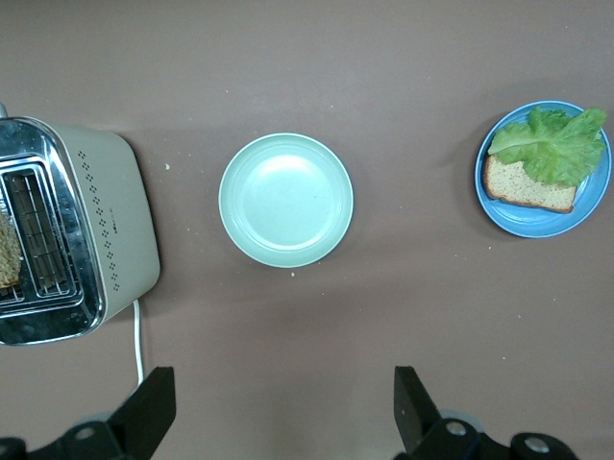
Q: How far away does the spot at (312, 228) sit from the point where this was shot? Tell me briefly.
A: Close to 569 millimeters.
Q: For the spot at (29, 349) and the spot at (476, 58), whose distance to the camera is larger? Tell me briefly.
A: The spot at (29, 349) lies farther out.
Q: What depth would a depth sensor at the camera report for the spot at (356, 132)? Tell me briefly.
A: Depth: 553 millimeters.
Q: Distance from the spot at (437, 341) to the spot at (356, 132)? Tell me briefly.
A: 362 millimeters or so.
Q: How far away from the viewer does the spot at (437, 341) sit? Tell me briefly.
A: It's roughly 606 millimeters from the lens.
